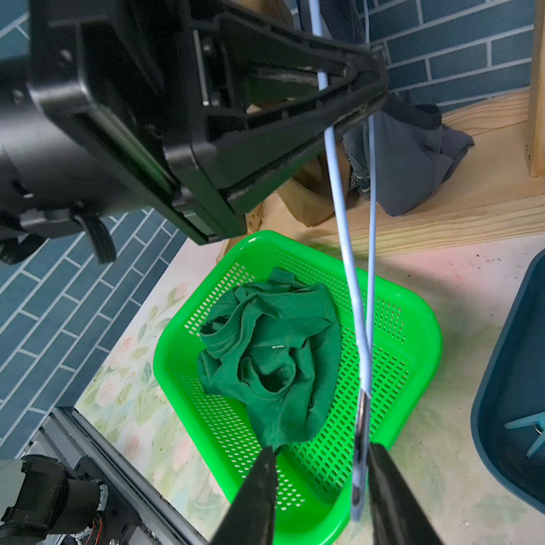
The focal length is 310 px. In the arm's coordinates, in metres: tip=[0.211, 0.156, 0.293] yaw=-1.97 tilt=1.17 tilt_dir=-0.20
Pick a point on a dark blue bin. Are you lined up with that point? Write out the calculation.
Dark blue bin: pixel (488, 378)
Where the gripper would land, going straight down: (443, 514)
Gap right in the image ≈ 0.071 m
Gap up in the image ≈ 0.090 m
Image right, in the arm's axes = (cos(yaw), sin(yaw)) = (cos(-1.97), sin(-1.97)) = (-0.389, -0.921)
Image up, in the arm's axes = (-sin(yaw), cos(yaw)) = (0.921, -0.389)
Move = gap right * image right + gap up * image up = 0.071 * (-0.389, -0.921) + 0.090 * (0.921, -0.389) = (0.055, -0.100) m
Goal = tip + move = (0.211, 0.156) + (0.055, -0.100) = (0.266, 0.056) m
Length of the move = sqrt(0.055^2 + (-0.100)^2) = 0.114 m
Lined up (within 0.02 m)? 0.114 >= 0.02, so no
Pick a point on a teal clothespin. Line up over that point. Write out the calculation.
Teal clothespin: pixel (540, 423)
Where the gripper would land, going straight down: (443, 514)
Gap right in the image ≈ 0.106 m
Gap up in the image ≈ 0.064 m
Image right, in the arm's axes = (cos(yaw), sin(yaw)) = (cos(-1.97), sin(-1.97)) = (-0.389, -0.921)
Image up, in the arm's axes = (-sin(yaw), cos(yaw)) = (0.921, -0.389)
Move = gap right * image right + gap up * image up = 0.106 * (-0.389, -0.921) + 0.064 * (0.921, -0.389) = (0.018, -0.123) m
Goal = tip + move = (0.211, 0.156) + (0.018, -0.123) = (0.229, 0.033) m
Length of the move = sqrt(0.018^2 + (-0.123)^2) = 0.124 m
Lined up already (within 0.02 m)? 0.124 >= 0.02, so no
